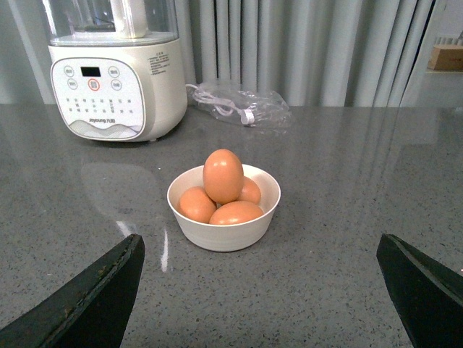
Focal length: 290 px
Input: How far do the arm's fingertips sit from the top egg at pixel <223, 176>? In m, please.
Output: about 0.186 m
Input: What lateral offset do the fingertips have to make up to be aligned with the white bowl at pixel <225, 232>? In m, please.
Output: left: 0.014 m
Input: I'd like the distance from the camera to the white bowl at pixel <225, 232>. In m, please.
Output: about 0.261 m
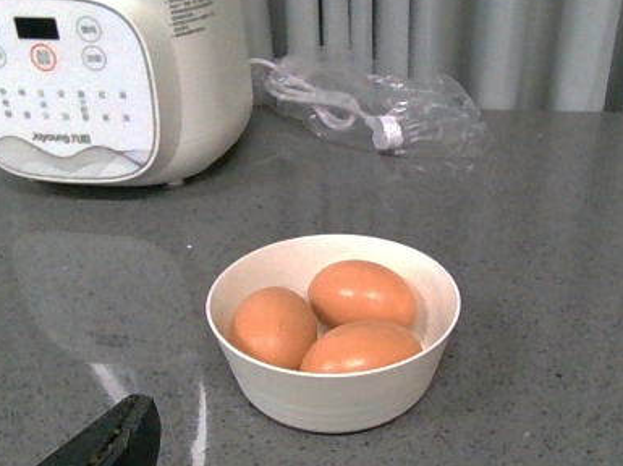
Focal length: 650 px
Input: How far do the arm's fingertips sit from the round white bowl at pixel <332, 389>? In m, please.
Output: about 0.164 m
